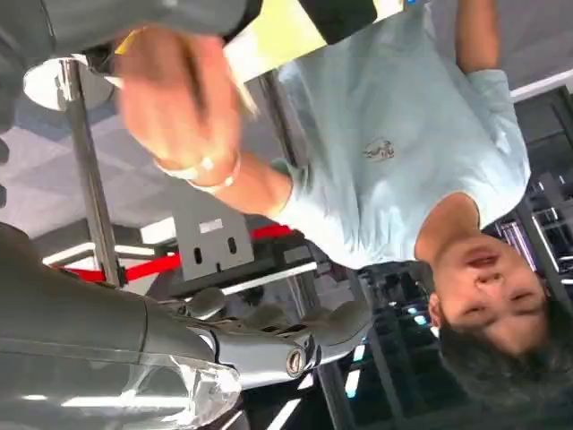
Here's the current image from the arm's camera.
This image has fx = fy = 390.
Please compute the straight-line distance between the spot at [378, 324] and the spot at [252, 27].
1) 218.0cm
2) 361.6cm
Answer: 2
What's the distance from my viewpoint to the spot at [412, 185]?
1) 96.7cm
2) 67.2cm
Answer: 2
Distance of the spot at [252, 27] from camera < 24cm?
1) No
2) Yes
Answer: 1
